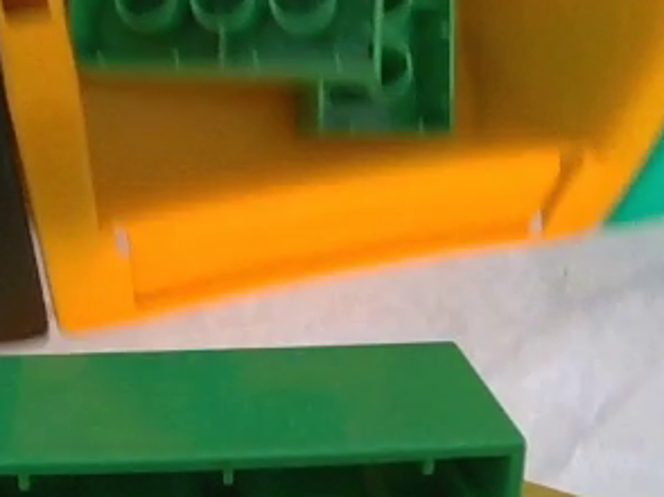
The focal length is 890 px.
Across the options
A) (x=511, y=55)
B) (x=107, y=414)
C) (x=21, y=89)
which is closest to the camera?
(x=107, y=414)

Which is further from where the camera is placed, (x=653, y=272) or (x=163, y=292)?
(x=653, y=272)

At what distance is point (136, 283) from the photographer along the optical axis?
16.6cm

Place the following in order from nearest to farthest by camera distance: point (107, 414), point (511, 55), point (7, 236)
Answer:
point (107, 414) < point (7, 236) < point (511, 55)

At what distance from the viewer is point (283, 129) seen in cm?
20.7

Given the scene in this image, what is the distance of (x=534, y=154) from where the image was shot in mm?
184

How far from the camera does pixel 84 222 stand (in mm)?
144

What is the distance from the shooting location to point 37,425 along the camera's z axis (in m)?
0.07

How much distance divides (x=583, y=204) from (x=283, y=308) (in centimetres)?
7.2

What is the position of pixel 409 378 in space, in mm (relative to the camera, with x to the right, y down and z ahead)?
(7, 12, 85)

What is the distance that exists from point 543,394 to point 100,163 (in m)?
0.13

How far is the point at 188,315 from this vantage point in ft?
0.69

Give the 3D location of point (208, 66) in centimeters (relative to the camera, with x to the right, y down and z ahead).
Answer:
(-2.4, -3.6, 17.1)

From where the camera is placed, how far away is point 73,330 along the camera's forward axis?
168 mm

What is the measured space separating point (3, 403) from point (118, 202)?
0.09 meters

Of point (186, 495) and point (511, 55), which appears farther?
point (511, 55)

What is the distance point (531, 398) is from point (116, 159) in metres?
0.12

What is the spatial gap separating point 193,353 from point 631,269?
7.24 inches

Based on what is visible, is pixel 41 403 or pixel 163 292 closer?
pixel 41 403

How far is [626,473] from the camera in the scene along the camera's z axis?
250 mm

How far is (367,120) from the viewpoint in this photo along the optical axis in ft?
0.64

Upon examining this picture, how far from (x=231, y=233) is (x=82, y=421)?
95 mm

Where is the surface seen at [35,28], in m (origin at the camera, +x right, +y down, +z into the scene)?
(-0.042, -0.031, 0.120)
